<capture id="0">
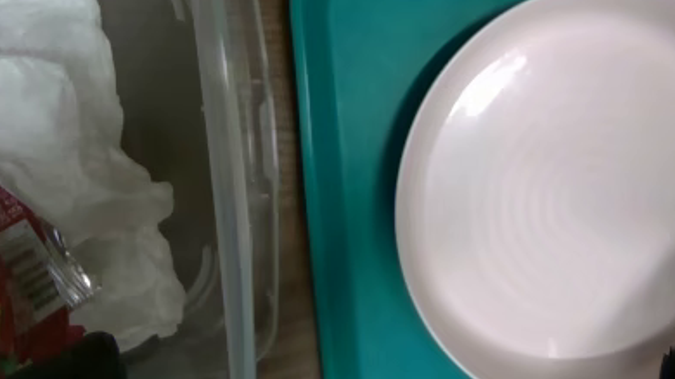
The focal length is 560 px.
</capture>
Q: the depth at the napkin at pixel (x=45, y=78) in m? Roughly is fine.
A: About 0.19 m
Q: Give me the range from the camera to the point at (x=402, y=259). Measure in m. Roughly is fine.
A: About 0.23 m
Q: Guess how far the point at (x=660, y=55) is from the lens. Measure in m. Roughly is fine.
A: About 0.24 m
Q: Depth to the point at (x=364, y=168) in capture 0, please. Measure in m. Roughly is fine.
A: About 0.24 m
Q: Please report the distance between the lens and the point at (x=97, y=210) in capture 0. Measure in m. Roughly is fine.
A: About 0.21 m
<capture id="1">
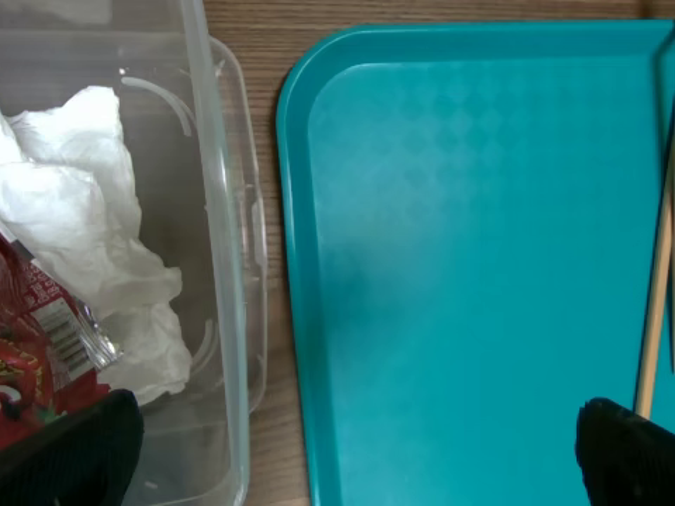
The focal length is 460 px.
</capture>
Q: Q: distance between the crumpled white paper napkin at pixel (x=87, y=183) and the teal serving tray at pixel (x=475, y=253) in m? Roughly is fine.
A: About 0.19 m
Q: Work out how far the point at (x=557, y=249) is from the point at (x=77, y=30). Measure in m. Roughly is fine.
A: About 0.27 m
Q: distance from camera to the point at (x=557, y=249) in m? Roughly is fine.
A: About 0.26 m
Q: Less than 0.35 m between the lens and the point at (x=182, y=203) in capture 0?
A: Yes
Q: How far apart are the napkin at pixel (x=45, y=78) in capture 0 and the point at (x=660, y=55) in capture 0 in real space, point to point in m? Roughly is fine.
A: About 0.25 m
